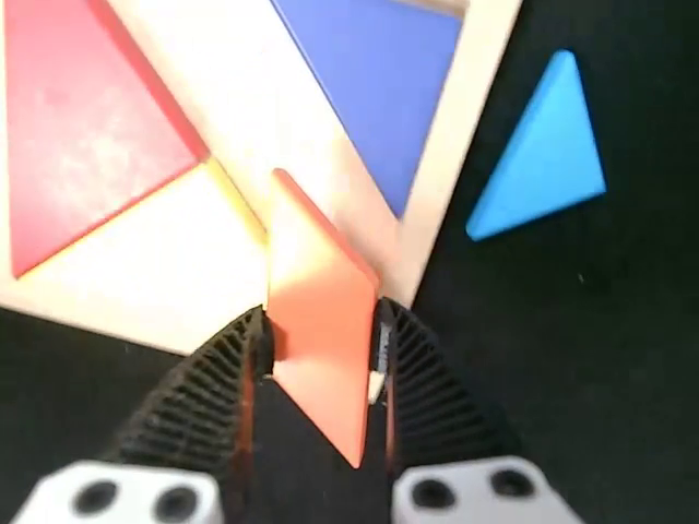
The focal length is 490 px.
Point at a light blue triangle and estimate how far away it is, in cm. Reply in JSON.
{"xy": [541, 147], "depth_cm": 11.8}
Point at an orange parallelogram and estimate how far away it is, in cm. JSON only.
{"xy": [318, 263], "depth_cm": 11.5}
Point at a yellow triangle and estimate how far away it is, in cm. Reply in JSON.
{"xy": [143, 274], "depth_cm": 14.6}
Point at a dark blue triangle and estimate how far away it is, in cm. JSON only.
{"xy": [377, 76], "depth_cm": 11.8}
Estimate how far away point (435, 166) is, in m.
0.124
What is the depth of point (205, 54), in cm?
12.3
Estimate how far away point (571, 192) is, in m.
0.122
